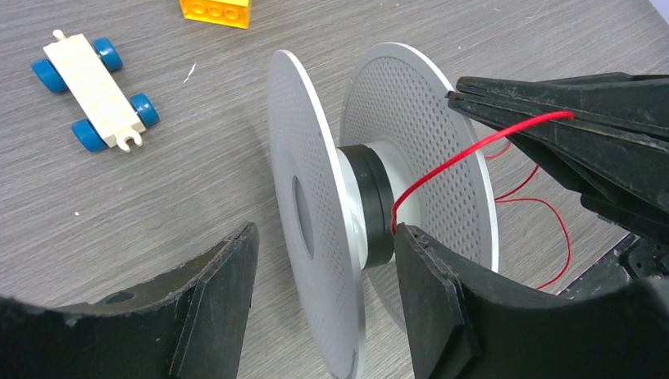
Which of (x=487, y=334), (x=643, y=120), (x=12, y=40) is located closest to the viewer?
(x=487, y=334)

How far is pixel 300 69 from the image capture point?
0.154 m

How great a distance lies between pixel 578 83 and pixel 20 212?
379 millimetres

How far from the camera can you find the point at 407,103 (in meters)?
0.187

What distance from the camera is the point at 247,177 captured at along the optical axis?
32.6 centimetres

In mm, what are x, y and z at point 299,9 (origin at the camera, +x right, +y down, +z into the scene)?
(-39, -200, 392)

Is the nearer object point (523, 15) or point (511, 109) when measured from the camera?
point (511, 109)

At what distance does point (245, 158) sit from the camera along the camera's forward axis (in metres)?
0.330

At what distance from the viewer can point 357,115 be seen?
0.240 meters

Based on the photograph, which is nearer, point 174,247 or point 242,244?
point 242,244

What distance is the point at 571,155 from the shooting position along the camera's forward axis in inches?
4.68

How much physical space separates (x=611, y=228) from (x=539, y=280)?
0.124 meters

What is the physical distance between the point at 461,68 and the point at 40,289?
1.509ft

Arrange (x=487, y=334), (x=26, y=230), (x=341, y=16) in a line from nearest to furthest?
(x=487, y=334) → (x=26, y=230) → (x=341, y=16)

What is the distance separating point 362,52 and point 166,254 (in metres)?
0.287

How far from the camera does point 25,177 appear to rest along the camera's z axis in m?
0.287

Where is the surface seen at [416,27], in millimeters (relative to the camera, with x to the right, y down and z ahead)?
(98, -194, 422)

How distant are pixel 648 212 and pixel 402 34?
344mm

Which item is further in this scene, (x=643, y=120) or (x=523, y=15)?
(x=523, y=15)

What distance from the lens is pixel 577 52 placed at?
1.549 ft

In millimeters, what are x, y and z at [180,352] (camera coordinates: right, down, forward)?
(-31, 33, 72)

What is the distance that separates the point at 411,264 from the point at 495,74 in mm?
387

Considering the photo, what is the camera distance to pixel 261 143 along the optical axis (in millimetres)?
338
